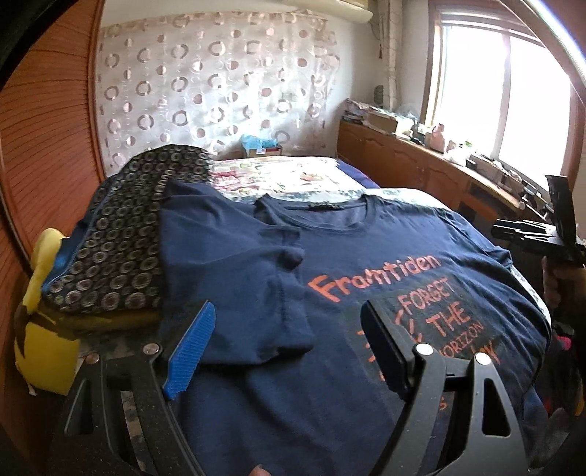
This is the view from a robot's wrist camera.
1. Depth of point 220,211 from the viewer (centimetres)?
around 24.3 cm
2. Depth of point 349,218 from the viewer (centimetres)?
around 34.6 cm
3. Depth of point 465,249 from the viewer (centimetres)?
around 30.5 cm
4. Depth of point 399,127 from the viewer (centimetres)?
around 151.4 cm
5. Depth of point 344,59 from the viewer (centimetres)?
around 161.6 cm
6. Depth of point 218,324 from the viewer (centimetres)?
around 14.6 cm
